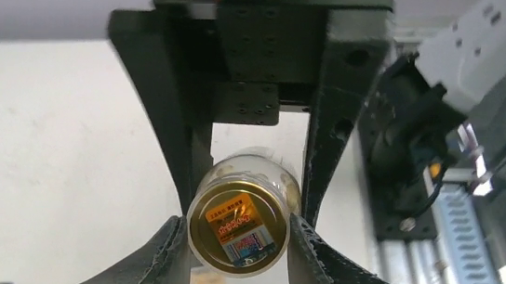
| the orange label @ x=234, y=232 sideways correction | 0.1 in to the left. |
